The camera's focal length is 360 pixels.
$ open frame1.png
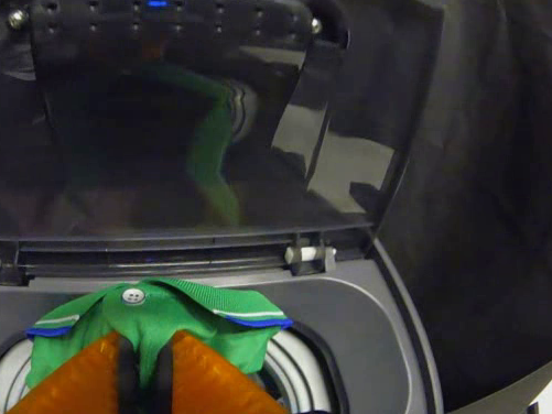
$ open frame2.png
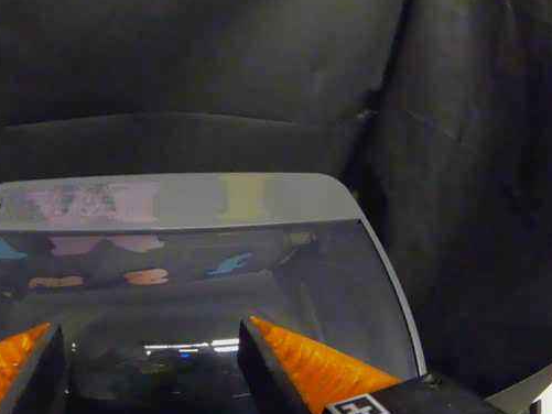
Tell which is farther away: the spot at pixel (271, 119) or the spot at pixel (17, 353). spot at pixel (271, 119)
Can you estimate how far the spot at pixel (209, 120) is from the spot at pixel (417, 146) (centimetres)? 46
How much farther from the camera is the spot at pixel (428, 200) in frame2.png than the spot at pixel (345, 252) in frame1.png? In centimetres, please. 45
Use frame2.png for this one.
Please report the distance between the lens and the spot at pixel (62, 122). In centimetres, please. 56
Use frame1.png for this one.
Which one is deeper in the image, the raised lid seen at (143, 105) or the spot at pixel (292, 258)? spot at pixel (292, 258)
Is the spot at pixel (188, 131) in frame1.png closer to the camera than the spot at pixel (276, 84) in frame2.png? Yes.
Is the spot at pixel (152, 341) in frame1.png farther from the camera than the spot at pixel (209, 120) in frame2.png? No.
